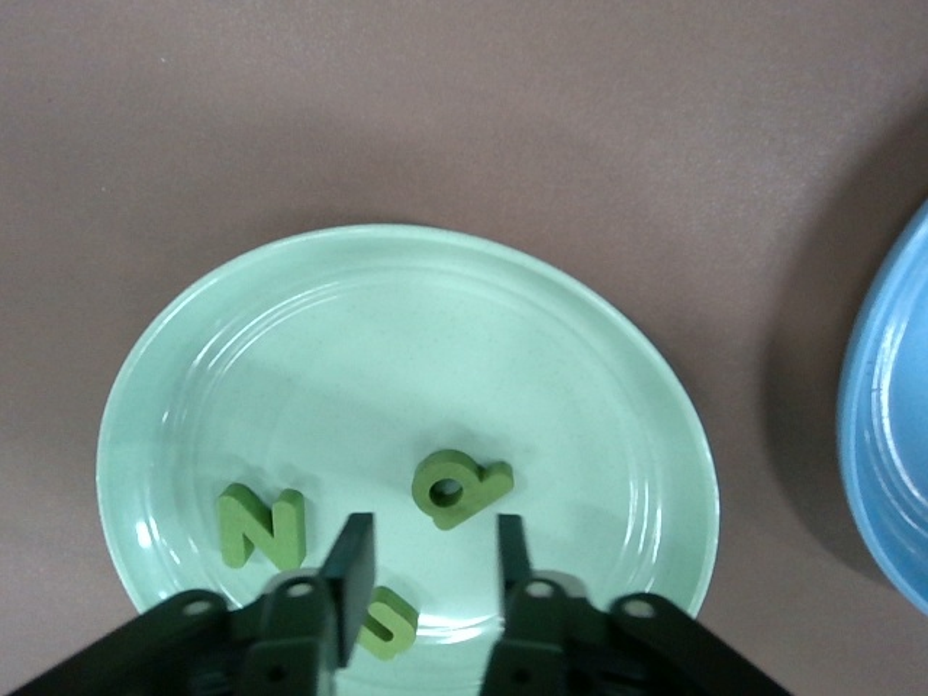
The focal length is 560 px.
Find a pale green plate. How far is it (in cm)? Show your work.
Pixel: (408, 334)
Edge pixels: (96, 460), (712, 460)
Size in pixels = 712 − 96 = 616 px
Real size ≈ 18.8 cm
Depth = focal length × real size ÷ size in pixels = 560 × 18.8 ÷ 616 = 17.1 cm
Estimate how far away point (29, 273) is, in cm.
18.8
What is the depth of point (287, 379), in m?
0.188
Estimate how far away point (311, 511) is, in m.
0.205
